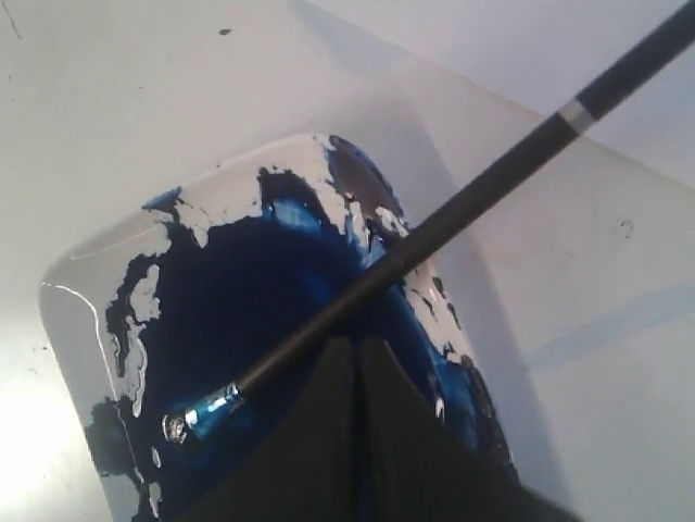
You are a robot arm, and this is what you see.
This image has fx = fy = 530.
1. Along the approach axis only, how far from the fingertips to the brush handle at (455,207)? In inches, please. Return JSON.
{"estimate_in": 2.8}
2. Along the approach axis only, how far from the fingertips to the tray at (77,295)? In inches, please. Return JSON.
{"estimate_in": 7.0}
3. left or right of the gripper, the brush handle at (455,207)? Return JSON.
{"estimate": "right"}
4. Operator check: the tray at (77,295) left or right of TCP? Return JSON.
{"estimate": "left"}
